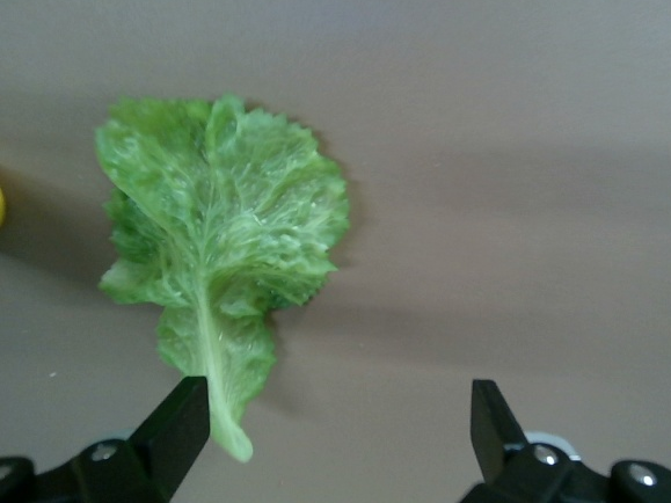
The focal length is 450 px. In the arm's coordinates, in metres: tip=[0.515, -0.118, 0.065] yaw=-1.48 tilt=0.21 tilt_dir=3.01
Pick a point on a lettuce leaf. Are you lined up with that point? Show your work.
Lettuce leaf: pixel (227, 206)
Spot straight below the gripper: (357, 299)
Error right in the image: about -0.055 m
Error up in the image: about 0.054 m
Image right, in the arm's axes = (cos(yaw), sin(yaw)) = (cos(-1.48), sin(-1.48)) = (0.091, -0.996)
Image up, in the arm's axes = (-sin(yaw), cos(yaw)) = (0.996, 0.091)
Move = error right * image right + error up * image up = -0.055 * (0.091, -0.996) + 0.054 * (0.996, 0.091) = (0.049, 0.060) m
Target = tip + move = (0.515, -0.118) + (0.049, 0.060) = (0.564, -0.058) m
Distance to move = sqrt(0.049^2 + 0.060^2) = 0.077 m
Lined up (within 0.02 m)? 0.077 >= 0.02, so no
